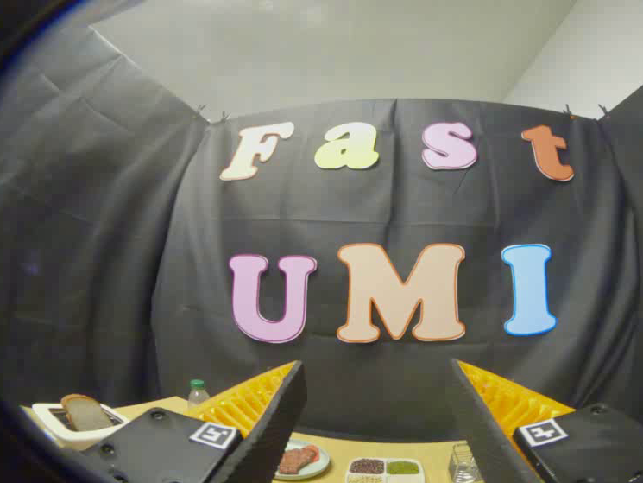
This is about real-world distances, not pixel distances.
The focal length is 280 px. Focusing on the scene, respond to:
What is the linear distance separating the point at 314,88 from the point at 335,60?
0.35 m

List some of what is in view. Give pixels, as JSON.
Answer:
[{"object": "bread slice", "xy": [85, 411]}, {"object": "toaster", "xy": [50, 425]}]

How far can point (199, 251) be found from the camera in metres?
0.97

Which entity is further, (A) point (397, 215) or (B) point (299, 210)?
(B) point (299, 210)

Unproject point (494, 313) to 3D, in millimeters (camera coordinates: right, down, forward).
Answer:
(448, 219, 623)

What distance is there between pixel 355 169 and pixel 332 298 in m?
0.48

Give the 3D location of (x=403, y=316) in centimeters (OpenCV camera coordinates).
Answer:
(20.9, 22.6, 69.2)

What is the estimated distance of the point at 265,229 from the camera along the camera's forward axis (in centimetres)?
92.3

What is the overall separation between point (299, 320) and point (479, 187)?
71.0cm

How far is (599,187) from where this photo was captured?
605 mm

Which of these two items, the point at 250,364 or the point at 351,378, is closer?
the point at 351,378

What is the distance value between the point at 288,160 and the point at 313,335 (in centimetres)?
69.7

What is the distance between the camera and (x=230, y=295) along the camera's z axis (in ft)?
2.88

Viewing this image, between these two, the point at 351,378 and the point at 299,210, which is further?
the point at 299,210

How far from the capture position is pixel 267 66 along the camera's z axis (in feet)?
5.80

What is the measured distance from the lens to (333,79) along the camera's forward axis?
1.89 meters

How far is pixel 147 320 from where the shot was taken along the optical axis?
0.91 m

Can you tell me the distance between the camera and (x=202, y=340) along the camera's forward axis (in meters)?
0.85
